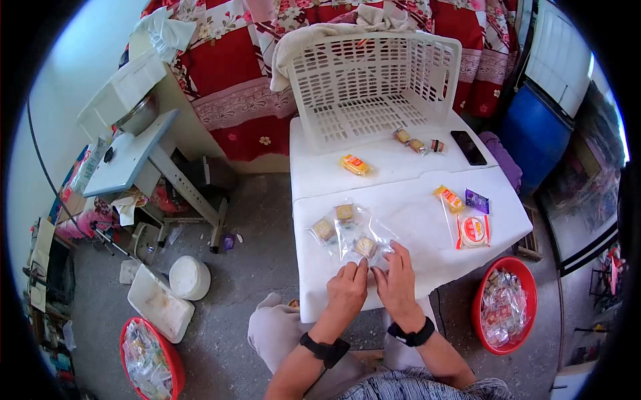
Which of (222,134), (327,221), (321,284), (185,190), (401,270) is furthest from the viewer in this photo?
(222,134)

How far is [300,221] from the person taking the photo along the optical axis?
50.2cm

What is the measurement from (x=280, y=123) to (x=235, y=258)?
0.683m

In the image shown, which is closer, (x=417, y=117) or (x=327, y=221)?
(x=327, y=221)

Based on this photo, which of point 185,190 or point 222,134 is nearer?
point 185,190

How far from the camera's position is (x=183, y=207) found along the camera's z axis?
1.011 m

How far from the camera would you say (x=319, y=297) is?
1.339 ft

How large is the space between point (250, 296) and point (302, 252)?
1.815 ft

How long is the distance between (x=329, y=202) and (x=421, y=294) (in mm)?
324

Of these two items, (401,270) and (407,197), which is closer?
(401,270)

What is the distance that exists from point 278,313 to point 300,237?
7.30 inches

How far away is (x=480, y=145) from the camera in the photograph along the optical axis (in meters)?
0.520

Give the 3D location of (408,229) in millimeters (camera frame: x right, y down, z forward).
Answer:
(201, 41, 439)

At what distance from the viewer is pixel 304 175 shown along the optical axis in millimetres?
568

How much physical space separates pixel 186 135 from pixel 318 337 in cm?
102.7

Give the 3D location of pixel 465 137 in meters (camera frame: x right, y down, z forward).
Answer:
(0.854, -0.440, 0.927)

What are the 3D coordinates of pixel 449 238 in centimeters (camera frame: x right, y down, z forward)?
(30.2, 6.3, 41.1)

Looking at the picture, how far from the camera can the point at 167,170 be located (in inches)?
24.41

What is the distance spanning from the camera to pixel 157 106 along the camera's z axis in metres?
0.556

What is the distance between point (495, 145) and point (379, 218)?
55.2cm

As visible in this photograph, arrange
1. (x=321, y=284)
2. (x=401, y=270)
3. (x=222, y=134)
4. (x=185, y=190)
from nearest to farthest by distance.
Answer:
1. (x=401, y=270)
2. (x=321, y=284)
3. (x=185, y=190)
4. (x=222, y=134)

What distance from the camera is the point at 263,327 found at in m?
0.364

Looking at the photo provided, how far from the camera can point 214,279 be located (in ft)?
2.923
